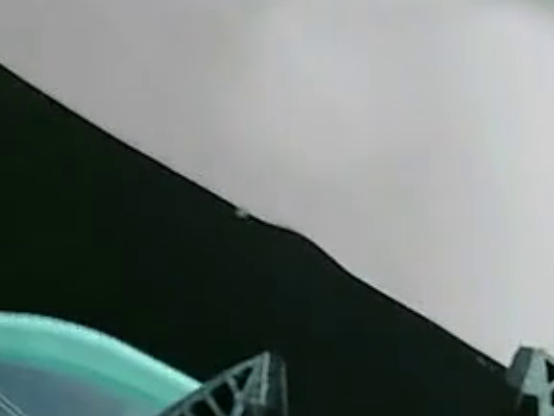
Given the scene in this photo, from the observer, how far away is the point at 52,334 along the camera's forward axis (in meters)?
0.247

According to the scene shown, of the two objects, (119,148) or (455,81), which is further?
(119,148)

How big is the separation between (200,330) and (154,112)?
0.566 ft

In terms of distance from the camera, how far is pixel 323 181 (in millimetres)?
544

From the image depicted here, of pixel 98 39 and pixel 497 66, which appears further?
pixel 98 39

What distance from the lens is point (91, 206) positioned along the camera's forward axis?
1.979ft

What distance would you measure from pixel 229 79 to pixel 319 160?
3.00 inches

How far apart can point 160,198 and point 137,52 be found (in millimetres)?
100

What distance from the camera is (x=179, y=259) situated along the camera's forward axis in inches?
22.35

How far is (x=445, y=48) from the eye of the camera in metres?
0.436

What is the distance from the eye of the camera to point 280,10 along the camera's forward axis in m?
0.490

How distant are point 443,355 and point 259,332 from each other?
0.112m

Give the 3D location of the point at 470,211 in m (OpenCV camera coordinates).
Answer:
(0.109, 0.002, 0.482)

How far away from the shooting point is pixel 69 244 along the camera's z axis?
0.572m

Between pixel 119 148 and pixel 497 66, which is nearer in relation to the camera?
pixel 497 66

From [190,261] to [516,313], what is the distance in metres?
0.209

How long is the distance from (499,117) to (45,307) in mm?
287

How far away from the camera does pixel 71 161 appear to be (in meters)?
0.637

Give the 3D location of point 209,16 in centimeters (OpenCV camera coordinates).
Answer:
(-4.0, -11.5, 52.9)

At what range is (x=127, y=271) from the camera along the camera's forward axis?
1.826ft

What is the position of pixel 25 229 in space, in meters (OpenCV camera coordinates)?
(-0.163, 0.014, 0.580)
